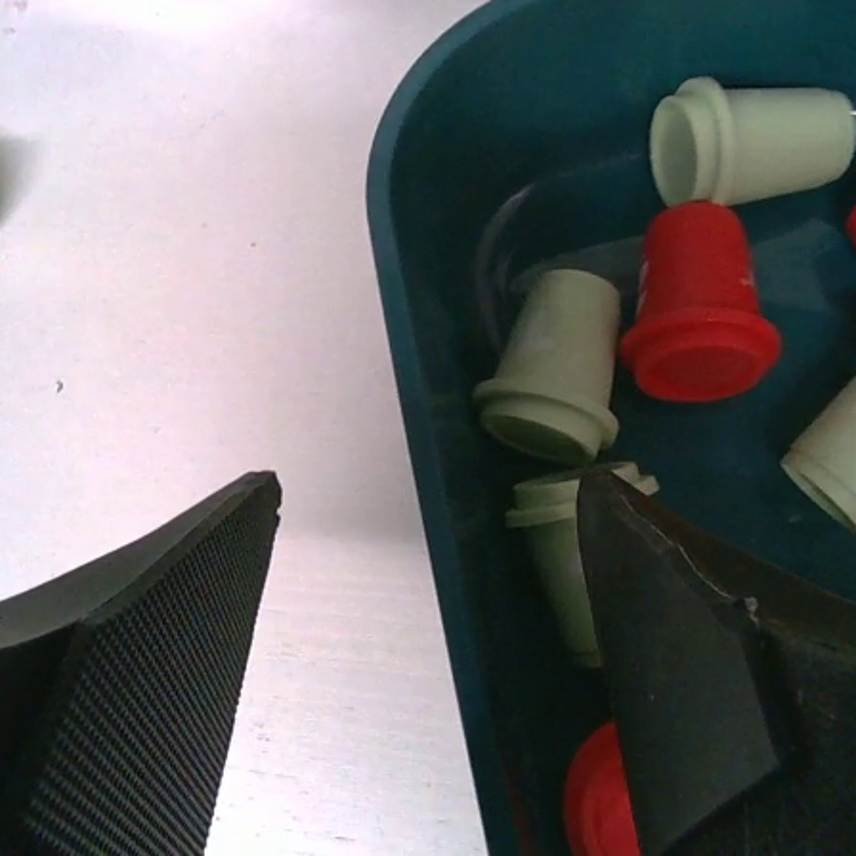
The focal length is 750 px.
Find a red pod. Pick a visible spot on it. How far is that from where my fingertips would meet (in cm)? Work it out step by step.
Where the fingertips would meet: at (399, 493), depth ≈ 14.9 cm
Red pod: at (700, 344), depth ≈ 17.2 cm
Forward = object depth - fingertip depth = 17.2 - 14.9 = 2.3 cm
Right of the fingertips ≈ 6.8 cm
Down from the fingertips ≈ -3.1 cm
Straight-line distance = √(forward² + right² + down²) = √(2.3² + 6.8² + (-3.1)²) = 7.8 cm
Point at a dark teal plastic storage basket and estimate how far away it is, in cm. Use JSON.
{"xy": [509, 157], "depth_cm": 20.7}
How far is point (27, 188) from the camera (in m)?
0.261
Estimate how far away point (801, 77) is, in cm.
19.6
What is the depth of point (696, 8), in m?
0.179
